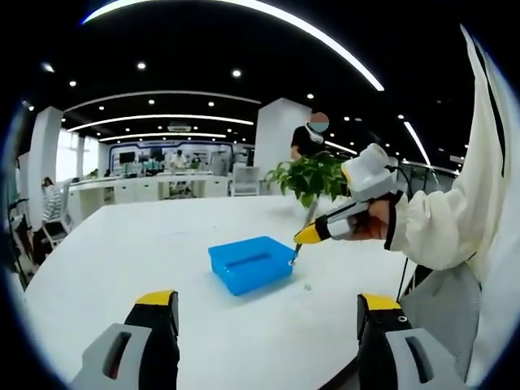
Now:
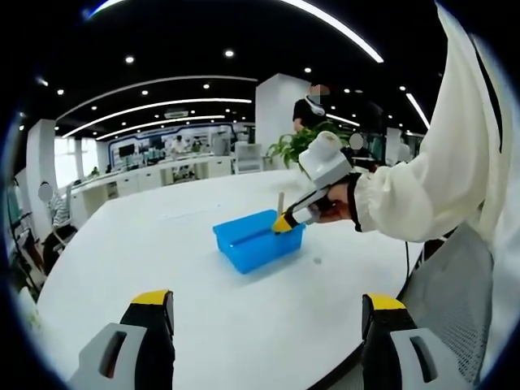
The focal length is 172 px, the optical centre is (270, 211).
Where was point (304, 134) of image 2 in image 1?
[302, 162]
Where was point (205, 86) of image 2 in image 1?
[210, 104]
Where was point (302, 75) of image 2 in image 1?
[304, 101]
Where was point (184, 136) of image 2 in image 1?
[184, 151]
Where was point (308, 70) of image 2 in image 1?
[310, 96]
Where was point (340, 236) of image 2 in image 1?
[331, 264]
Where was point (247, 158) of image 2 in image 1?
[244, 181]
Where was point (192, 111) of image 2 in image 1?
[195, 127]
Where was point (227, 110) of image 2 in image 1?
[229, 130]
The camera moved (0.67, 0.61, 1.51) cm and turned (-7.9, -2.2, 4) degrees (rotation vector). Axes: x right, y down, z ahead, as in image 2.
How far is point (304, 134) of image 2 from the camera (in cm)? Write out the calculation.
Same point in image 1: (302, 162)
Lens distortion: too large to triangulate
Depth by eye ≈ 72.9 cm
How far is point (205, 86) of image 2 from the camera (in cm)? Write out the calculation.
Same point in image 1: (210, 104)
Lens distortion: too large to triangulate
Depth by eye ≈ 307.4 cm
